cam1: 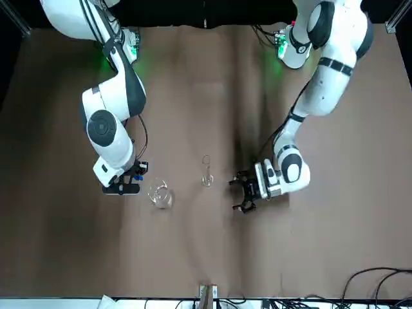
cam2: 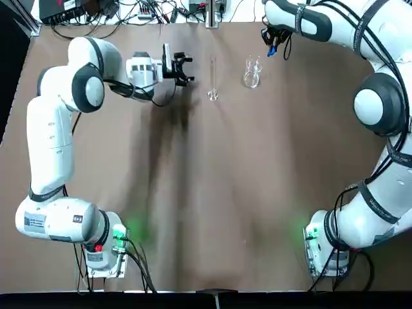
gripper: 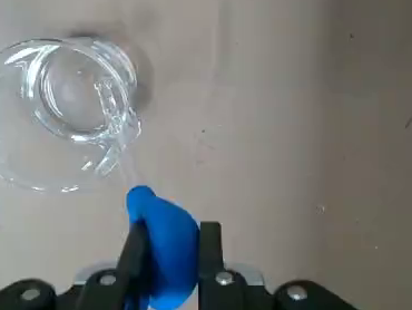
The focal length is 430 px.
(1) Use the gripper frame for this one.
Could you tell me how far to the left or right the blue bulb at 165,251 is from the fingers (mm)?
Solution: Left by 3 mm
